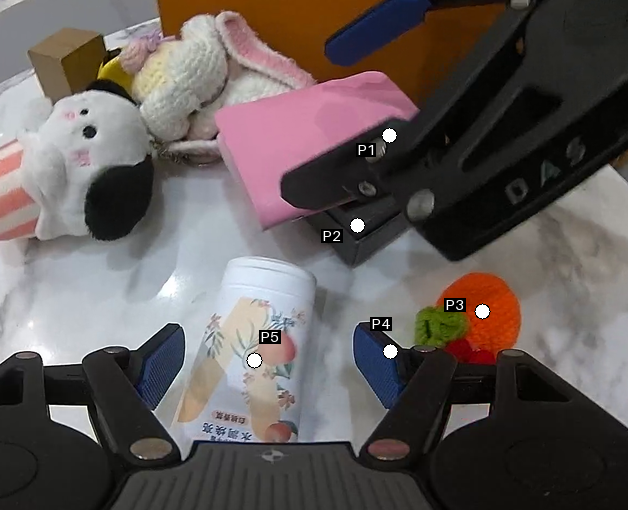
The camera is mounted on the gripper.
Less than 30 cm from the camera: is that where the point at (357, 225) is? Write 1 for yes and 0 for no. 1
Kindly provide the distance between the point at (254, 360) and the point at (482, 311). 9 cm.
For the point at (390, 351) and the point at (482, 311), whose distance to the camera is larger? The point at (482, 311).
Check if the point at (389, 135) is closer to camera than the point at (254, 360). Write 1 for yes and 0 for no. 1
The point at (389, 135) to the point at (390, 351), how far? 6 cm.
